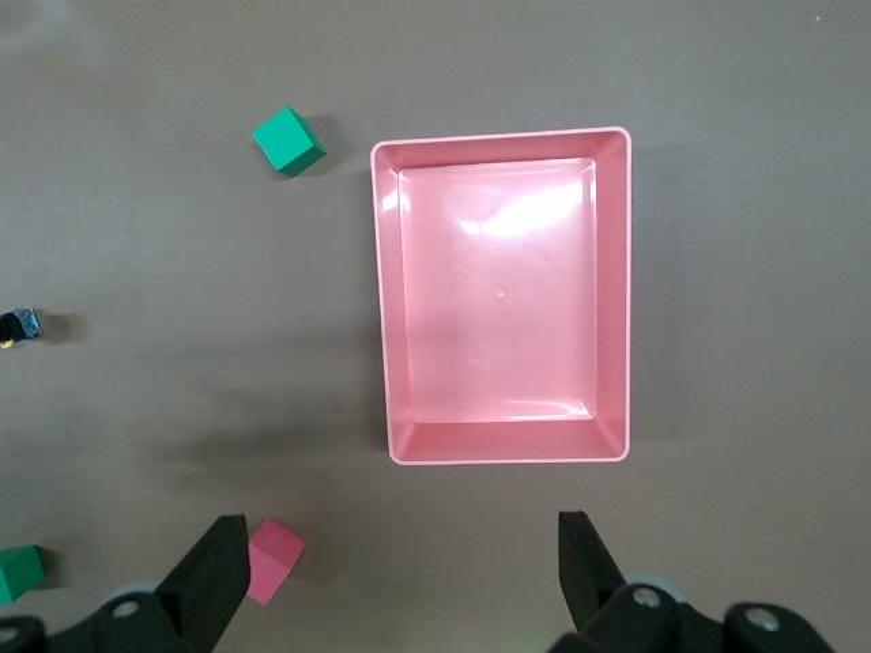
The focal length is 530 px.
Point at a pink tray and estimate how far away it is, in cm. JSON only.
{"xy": [504, 230], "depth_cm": 59.3}
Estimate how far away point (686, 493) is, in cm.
62.4
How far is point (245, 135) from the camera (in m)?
0.600
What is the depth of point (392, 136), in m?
0.587
